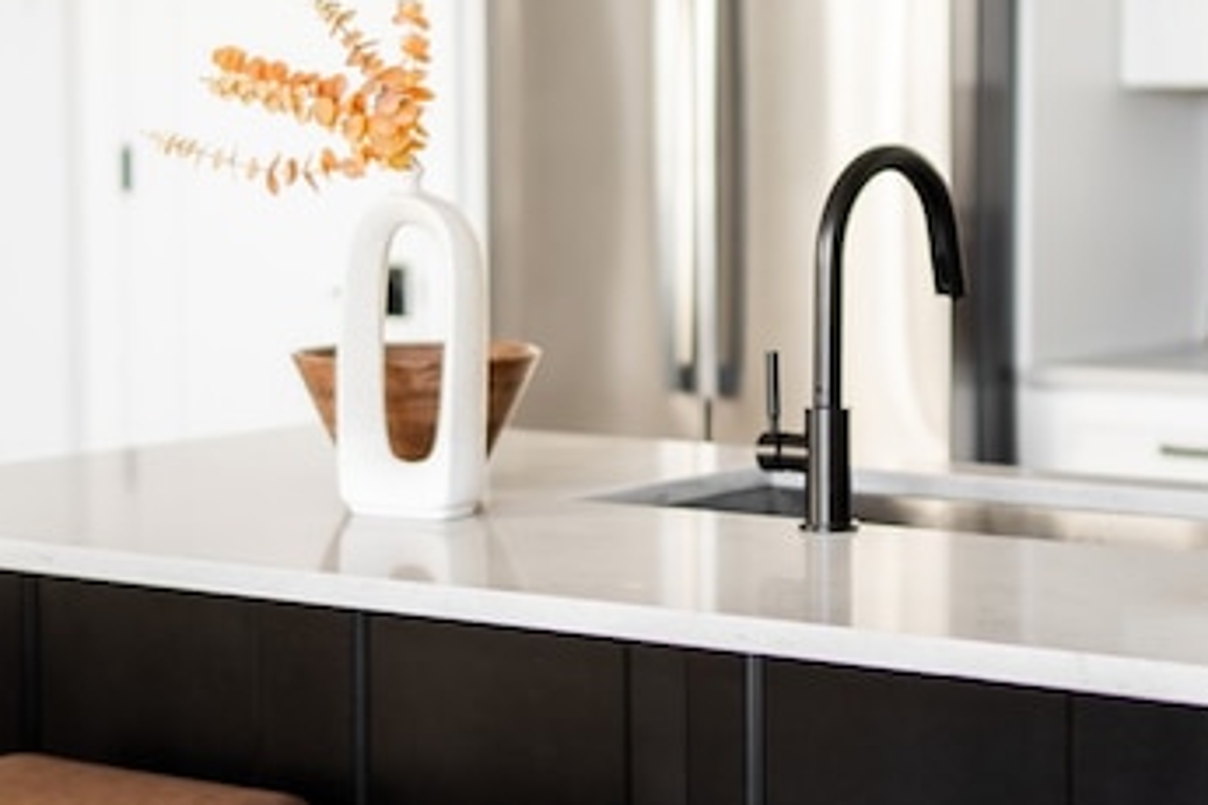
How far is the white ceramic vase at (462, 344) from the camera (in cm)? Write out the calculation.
Edges: (413, 185), (411, 521)
True span ≈ 35.3 cm
Span in the image = sqrt((413 - 411)^2 + (521 - 185)^2) = 336 px
Focal length ≈ 3270 px
Distance from the camera = focal length * true span / span in the image = 3270 * 35.3 / 336 = 343.5 cm
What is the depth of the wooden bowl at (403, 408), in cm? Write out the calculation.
Edges: (292, 360), (538, 360)
True span ≈ 27.1 cm
Span in the image = 538 - 292 = 246 px
Distance from the camera = focal length * true span / span in the image = 3270 * 27.1 / 246 = 360.2 cm
